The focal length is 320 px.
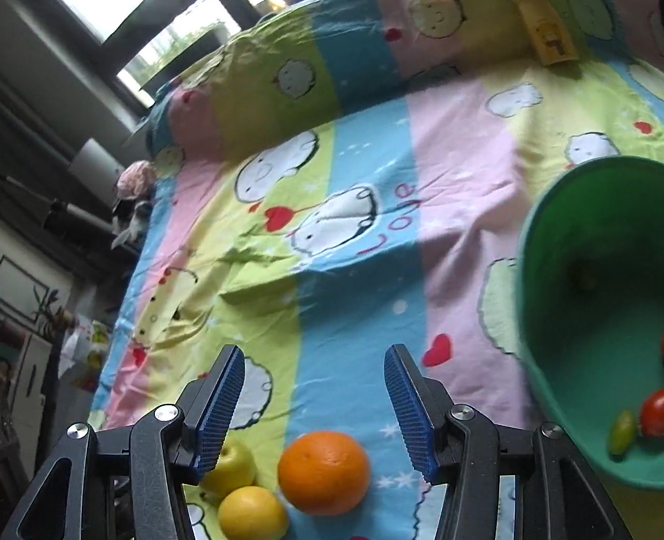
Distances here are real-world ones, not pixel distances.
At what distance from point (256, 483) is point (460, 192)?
12.66 inches

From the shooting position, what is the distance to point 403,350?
4.45 inches

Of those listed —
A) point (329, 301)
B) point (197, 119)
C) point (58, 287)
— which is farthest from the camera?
point (58, 287)

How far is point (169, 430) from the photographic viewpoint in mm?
68

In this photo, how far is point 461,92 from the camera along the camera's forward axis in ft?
1.173

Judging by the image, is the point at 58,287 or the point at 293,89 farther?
the point at 58,287

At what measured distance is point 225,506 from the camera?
0.174 meters

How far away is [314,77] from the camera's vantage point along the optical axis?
1.583ft

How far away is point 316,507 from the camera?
15.8cm

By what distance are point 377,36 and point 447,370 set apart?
18.96 inches

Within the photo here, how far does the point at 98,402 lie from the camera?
1.230 feet

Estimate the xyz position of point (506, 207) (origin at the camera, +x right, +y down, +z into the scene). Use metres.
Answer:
(0.144, -0.051, 0.232)

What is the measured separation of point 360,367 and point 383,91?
437 mm

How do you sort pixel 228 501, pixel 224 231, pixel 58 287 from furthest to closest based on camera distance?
1. pixel 58 287
2. pixel 224 231
3. pixel 228 501

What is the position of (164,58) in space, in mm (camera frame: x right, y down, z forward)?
(-696, -898, 996)

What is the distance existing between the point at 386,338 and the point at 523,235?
0.140 metres

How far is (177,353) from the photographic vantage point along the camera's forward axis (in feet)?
1.185

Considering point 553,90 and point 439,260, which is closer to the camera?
point 439,260

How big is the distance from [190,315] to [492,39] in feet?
1.964

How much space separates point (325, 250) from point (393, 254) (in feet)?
0.247

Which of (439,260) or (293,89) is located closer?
(439,260)

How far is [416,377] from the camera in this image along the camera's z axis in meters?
0.096

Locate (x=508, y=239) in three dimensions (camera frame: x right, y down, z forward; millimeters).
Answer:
(142, -24, 228)
